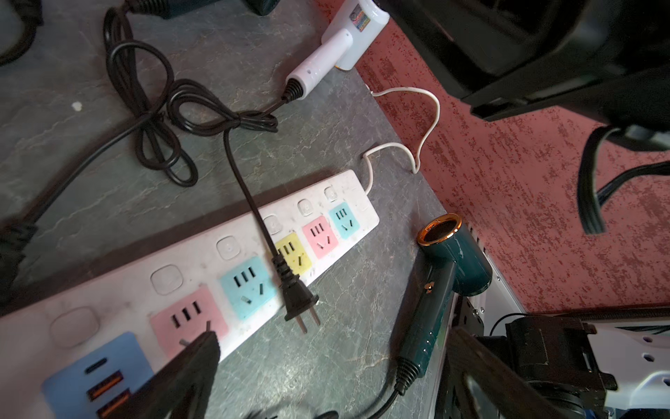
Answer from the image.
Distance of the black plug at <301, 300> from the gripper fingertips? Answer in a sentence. Measured at the fingertips, my distance to the black plug at <301, 300> is 9.2 cm.
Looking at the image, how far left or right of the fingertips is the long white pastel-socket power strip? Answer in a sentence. The horizontal offset in the image from the tool tip to the long white pastel-socket power strip is 8.4 cm to the left.
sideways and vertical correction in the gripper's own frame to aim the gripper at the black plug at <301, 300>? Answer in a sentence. Aligning the claw with the black plug at <301, 300> in the tool frame takes 2.4 cm to the left and 5.5 cm down.
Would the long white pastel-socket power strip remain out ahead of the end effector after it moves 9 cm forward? nope
